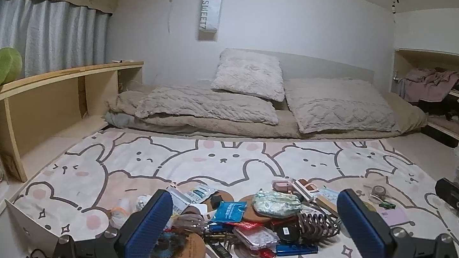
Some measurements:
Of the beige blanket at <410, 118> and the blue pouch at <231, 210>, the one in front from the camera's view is the blue pouch.
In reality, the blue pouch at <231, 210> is 61 mm wide.
